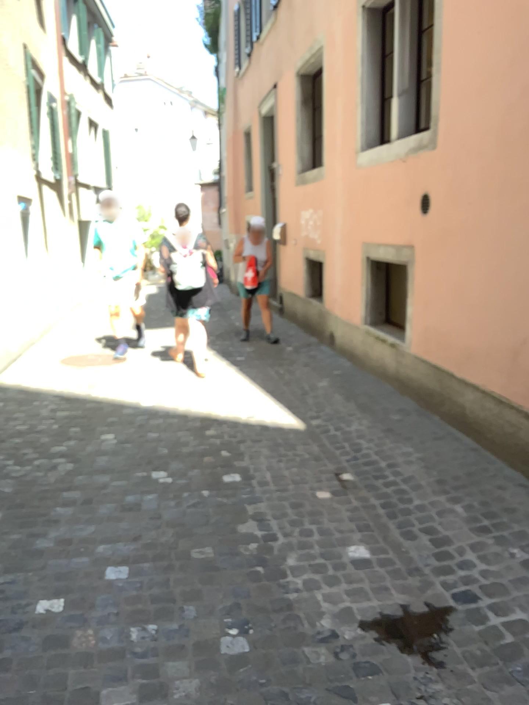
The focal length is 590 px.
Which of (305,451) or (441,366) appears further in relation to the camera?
(441,366)

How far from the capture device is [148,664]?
1.92 metres

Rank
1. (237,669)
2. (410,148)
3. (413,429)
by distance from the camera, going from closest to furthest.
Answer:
(237,669) < (413,429) < (410,148)

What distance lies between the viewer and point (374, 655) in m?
2.01

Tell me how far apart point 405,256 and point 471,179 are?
1.10 m

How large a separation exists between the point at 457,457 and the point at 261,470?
1.15m

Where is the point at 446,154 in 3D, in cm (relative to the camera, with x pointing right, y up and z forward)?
(117, 127, 384)

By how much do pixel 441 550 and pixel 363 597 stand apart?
489 mm

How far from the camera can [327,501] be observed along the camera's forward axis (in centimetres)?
311

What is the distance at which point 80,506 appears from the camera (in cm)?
297

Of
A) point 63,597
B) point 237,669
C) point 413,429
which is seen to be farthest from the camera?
point 413,429

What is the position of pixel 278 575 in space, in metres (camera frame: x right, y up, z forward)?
(0.05, -0.92, 2.43)

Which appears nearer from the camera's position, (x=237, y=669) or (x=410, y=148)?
(x=237, y=669)

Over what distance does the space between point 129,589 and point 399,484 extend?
1590 millimetres

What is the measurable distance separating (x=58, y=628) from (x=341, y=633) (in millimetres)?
996

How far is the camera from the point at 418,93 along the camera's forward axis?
14.3ft

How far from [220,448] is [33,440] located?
3.99 ft

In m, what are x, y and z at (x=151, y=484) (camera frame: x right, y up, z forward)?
(-0.63, -0.74, 3.27)

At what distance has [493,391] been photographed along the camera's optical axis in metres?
3.43

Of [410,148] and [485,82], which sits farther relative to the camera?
[410,148]

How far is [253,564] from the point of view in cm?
251

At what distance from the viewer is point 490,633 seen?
209cm

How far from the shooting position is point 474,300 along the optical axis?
11.8ft
